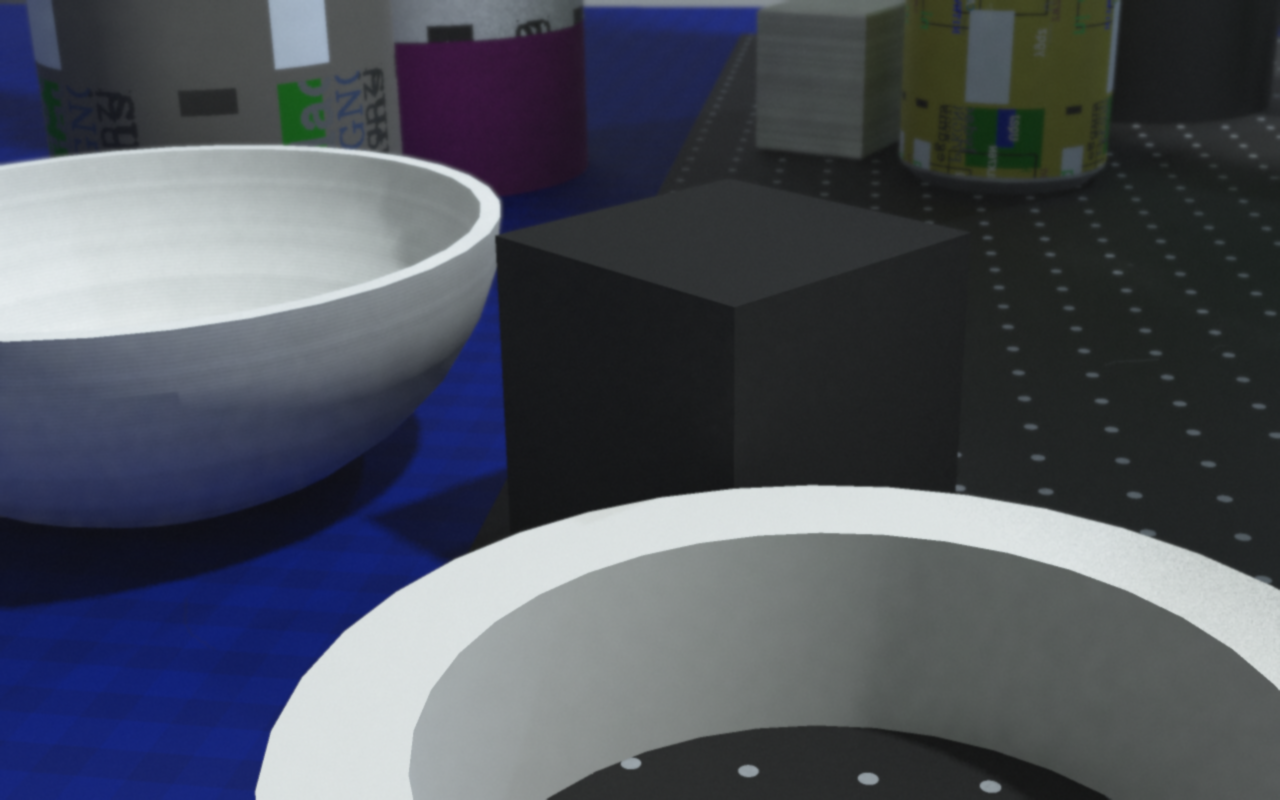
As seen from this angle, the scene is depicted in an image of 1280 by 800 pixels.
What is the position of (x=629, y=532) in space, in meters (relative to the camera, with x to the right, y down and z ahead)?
(-0.001, 0.014, 0.173)

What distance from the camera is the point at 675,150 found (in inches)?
18.19

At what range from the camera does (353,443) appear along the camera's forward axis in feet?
0.740

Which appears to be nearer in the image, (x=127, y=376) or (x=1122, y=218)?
(x=127, y=376)

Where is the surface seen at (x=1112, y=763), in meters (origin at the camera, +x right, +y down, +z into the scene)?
(0.049, 0.037, 0.166)

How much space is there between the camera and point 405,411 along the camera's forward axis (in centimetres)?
23.2

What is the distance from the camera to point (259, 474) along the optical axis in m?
0.217

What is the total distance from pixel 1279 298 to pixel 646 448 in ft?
0.587

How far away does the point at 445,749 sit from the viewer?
14.9 cm

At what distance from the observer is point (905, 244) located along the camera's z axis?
8.04 inches

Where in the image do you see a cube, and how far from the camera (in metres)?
[727, 350], 0.184 metres

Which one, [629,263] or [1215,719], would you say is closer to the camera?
[1215,719]

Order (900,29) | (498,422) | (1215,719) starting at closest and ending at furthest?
(1215,719) < (498,422) < (900,29)

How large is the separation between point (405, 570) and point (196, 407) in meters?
0.037

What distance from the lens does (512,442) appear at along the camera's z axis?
0.221m

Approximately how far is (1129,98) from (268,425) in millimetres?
347

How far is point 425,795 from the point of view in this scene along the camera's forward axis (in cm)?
14.3

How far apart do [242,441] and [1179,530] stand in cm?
12.9
